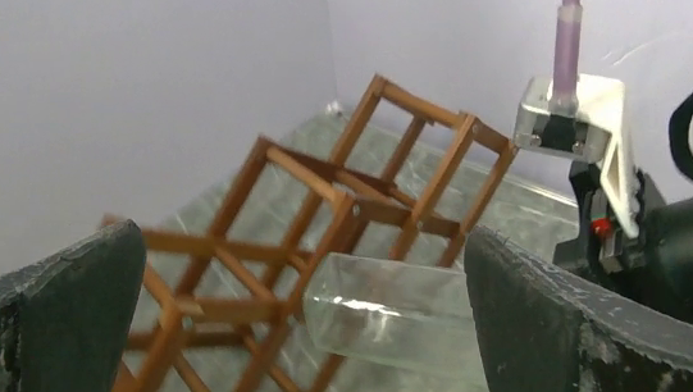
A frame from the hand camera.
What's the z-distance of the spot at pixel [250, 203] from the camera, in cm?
~80 cm.
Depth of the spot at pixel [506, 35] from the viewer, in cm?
~74 cm.
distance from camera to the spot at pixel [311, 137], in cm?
~93 cm.
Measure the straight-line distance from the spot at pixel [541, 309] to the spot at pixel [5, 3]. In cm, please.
~61 cm.
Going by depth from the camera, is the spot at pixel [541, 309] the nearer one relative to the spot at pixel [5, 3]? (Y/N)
Y.
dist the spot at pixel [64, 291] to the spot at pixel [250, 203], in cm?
~71 cm.
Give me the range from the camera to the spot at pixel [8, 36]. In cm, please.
~54 cm.
